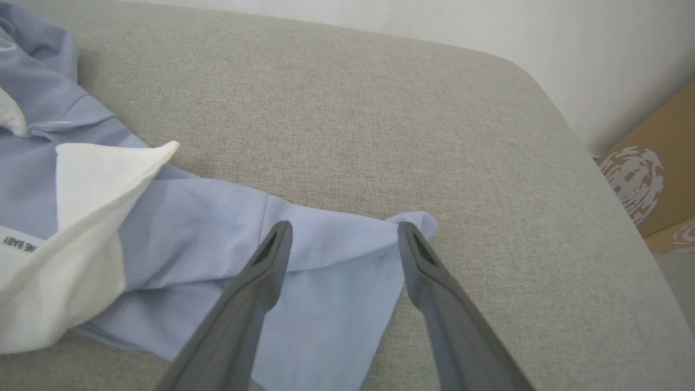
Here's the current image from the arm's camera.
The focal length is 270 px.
pixel <135, 69> z distance from camera (centimeters): 23.8
range to pixel <246, 80> (centimeters): 25.3
how much farther pixel <633, 291> is than pixel <59, 143> (centimeters): 4.8
pixel <425, 364> camera range (centimeters): 15.8
nearer the camera, pixel <457, 115> or pixel <295, 120>: pixel <295, 120>
